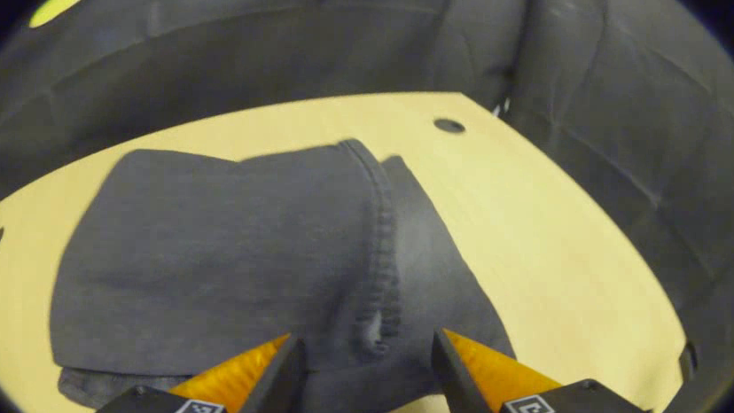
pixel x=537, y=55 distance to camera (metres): 0.576
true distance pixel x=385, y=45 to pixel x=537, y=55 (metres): 0.471
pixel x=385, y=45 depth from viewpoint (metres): 0.461
